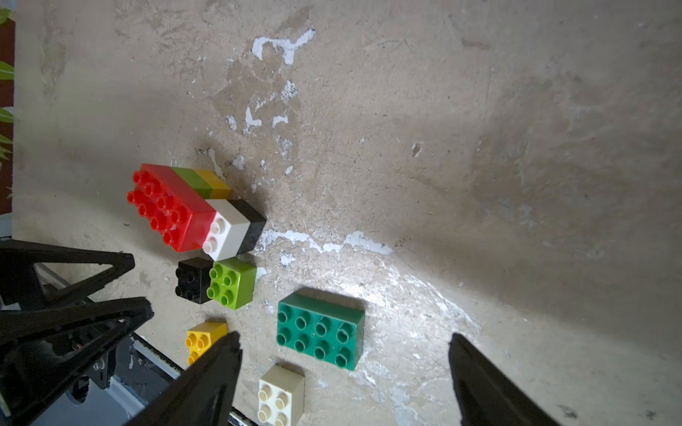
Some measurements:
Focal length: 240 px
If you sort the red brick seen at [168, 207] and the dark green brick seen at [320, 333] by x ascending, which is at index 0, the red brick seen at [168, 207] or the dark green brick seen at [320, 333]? The red brick.
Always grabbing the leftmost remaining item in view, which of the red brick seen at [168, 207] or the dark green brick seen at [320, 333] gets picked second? The dark green brick.
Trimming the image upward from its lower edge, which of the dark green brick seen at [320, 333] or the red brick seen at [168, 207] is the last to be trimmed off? The red brick.
